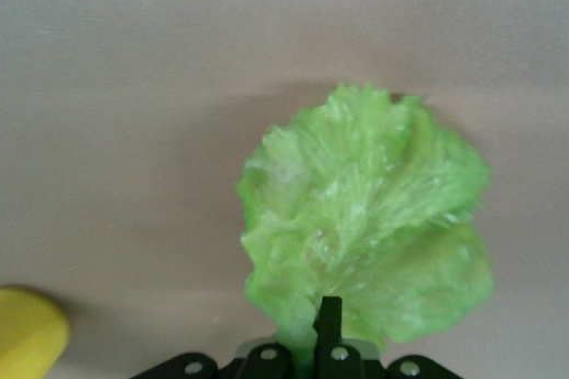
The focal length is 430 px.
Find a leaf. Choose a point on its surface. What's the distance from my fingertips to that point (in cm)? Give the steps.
Where the fingertips would meet: pixel (317, 323), depth: about 16.4 cm
Leaf: pixel (364, 222), depth: about 14.9 cm
Forward = object depth - fingertip depth = 14.9 - 16.4 = -1.5 cm
Right of the fingertips: about 1.8 cm
Down from the fingertips: about -4.1 cm
Total distance = sqrt(forward^2 + right^2 + down^2) = sqrt((-1.5)^2 + 1.8^2 + (-4.1)^2) = 4.7 cm
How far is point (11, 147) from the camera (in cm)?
17.1
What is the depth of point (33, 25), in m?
0.15
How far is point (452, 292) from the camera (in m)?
0.15
